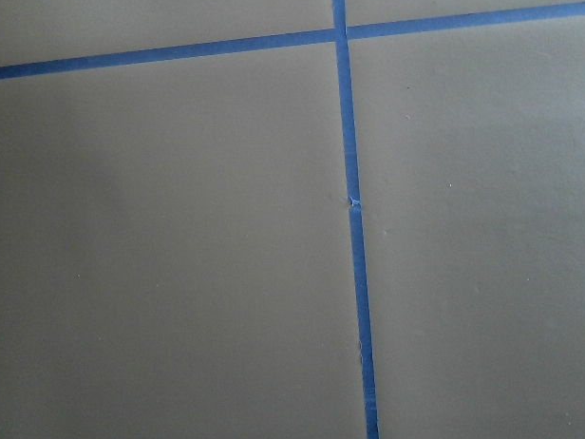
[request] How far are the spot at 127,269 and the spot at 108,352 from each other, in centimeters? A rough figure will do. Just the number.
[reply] 7
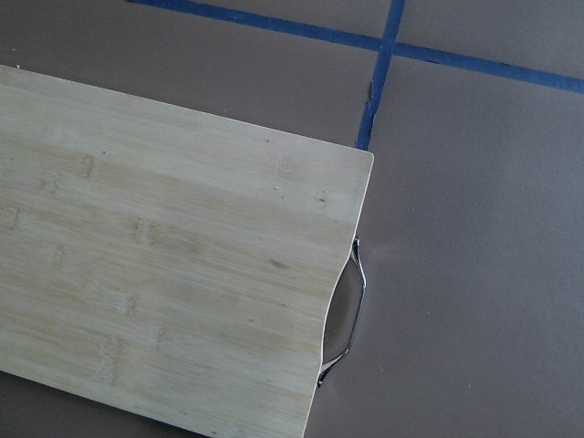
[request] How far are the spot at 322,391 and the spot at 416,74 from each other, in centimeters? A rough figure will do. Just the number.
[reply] 26
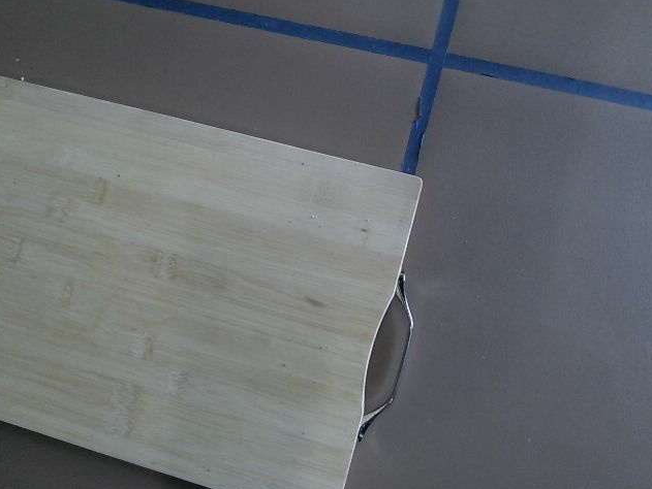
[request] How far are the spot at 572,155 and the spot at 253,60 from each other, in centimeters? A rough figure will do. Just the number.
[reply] 24
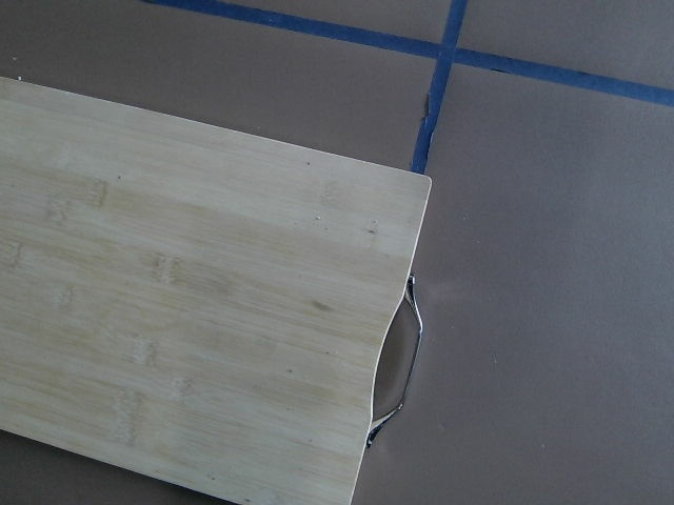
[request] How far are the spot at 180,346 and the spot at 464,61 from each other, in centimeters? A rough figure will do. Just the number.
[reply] 28
